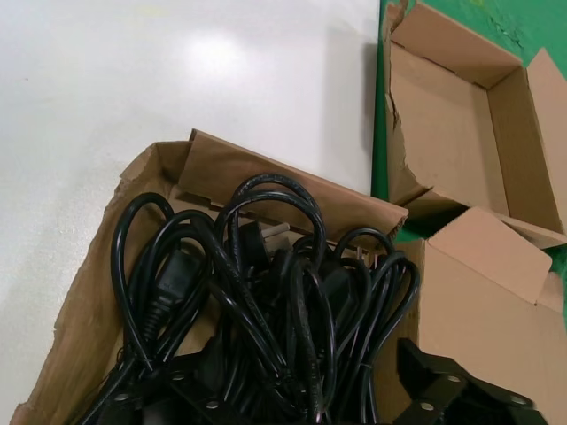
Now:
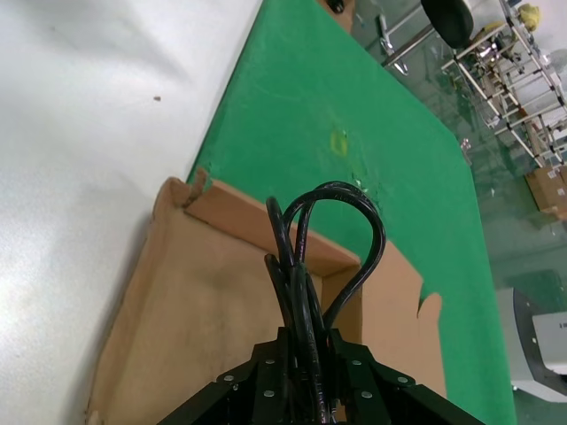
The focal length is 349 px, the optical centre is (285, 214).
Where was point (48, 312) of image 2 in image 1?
[335, 93]
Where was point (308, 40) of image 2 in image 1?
out of view
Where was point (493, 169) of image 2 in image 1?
out of view
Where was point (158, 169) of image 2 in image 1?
[361, 17]
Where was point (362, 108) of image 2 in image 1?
out of view
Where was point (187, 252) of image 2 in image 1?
[397, 64]
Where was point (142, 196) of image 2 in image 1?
[358, 33]
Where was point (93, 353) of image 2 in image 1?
[364, 116]
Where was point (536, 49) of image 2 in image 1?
out of view
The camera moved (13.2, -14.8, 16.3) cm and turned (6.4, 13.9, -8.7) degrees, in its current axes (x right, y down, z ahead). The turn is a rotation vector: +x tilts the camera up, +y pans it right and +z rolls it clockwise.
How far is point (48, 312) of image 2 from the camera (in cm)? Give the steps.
Match in image 1: (335, 93)
Lens distortion: small
Corrected for the turn = (335, 93) rotated by (-6.4, -13.9, 8.7) degrees = (264, 138)
Shift in x = 264 − 48 = 216 px
Pixels from centre = 264 − 285 = -21 px
Depth = (focal length × move right − pixels from centre × move ahead) ÷ shift = (349 × 13.2 − (-21) × 16.3) ÷ 216 = (4606.8 − (-342.3)) ÷ 216 = 4949.1 ÷ 216 = 22.9 cm
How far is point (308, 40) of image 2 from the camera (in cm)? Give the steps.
Match in image 1: out of view, so can't triangulate
Depth ≈ 55.4 cm
